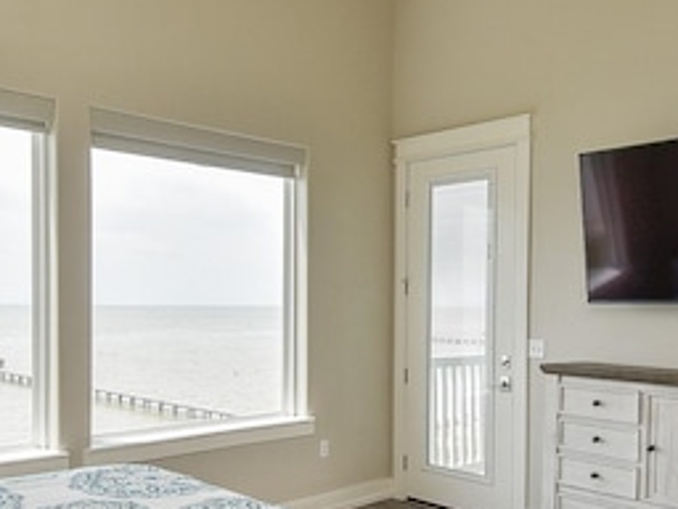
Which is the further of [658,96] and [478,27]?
[478,27]

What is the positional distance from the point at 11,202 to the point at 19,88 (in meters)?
0.53

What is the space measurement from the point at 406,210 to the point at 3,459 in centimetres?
283

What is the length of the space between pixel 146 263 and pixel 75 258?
18.0 inches

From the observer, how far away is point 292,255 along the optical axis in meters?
4.72

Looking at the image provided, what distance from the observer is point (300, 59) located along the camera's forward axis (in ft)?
15.3

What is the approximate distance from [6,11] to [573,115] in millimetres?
2871

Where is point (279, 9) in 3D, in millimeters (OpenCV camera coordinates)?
(-348, -1409, 4582)

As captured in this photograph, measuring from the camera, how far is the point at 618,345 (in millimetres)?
3926

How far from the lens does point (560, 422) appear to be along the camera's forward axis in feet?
12.1

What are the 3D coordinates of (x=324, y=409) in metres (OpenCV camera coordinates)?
(-0.09, 0.98, 4.70)

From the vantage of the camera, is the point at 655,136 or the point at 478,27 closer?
the point at 655,136

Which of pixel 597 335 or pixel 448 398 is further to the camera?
pixel 448 398

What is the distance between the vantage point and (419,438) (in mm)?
4904

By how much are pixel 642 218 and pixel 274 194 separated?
2.12 m

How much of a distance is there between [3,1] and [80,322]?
59.2 inches

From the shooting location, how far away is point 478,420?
4593mm

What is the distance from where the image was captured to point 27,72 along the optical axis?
11.9 feet

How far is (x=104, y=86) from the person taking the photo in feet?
12.7

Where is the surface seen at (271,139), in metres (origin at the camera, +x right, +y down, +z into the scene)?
(-0.39, -0.66, 4.52)

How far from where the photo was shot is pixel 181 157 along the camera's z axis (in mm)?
4201
